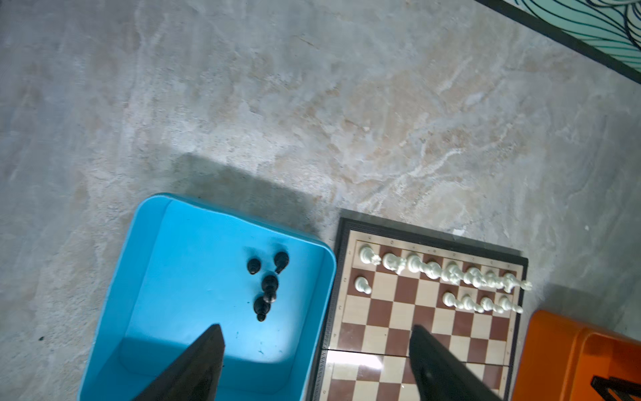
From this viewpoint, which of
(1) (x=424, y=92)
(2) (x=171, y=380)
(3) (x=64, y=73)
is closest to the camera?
(2) (x=171, y=380)

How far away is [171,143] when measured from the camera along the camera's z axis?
24.5cm

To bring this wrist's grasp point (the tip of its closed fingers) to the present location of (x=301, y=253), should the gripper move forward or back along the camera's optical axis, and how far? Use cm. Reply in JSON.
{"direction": "forward", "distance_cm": 17.7}

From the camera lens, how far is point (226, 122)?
256 mm

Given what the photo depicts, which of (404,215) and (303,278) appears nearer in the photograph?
(303,278)

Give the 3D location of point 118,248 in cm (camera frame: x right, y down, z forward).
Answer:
(-20.8, 4.1, 23.7)

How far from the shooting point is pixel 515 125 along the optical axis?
1.101ft

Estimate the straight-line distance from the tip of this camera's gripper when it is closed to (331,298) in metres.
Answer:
0.18

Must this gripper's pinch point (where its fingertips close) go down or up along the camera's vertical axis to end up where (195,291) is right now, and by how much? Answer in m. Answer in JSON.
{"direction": "down", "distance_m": 0.037}

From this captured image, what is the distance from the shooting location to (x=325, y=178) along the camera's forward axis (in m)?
0.28

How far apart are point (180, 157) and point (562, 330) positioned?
0.53 metres

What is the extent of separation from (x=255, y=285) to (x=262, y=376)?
0.10 metres

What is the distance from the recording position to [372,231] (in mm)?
276

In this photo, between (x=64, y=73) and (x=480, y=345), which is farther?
(x=480, y=345)

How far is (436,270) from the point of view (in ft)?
0.90

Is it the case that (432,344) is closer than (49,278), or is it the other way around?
(432,344)

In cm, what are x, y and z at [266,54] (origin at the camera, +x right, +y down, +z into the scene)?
(-5.8, -16.5, 26.3)

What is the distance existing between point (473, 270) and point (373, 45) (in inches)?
11.95

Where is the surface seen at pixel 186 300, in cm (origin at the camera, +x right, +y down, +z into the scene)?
(-14.2, 9.7, 24.8)

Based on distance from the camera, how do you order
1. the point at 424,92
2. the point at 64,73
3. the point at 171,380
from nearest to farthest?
1. the point at 171,380
2. the point at 64,73
3. the point at 424,92

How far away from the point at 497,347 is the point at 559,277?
0.16m

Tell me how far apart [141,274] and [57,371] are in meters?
0.12

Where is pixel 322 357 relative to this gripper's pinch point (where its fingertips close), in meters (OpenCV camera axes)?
(0.008, 0.114, 0.170)

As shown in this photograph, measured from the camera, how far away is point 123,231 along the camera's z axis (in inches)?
9.35

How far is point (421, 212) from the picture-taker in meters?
0.31

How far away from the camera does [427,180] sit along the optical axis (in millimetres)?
308

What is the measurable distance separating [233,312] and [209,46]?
28.0cm
